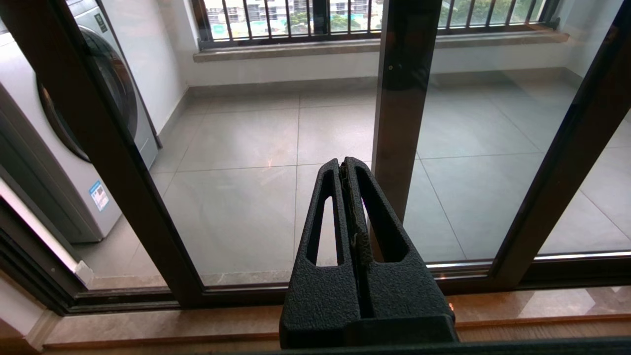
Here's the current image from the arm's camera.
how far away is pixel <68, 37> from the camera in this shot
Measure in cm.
The range from the camera to pixel <68, 37> is 42.4 centimetres.
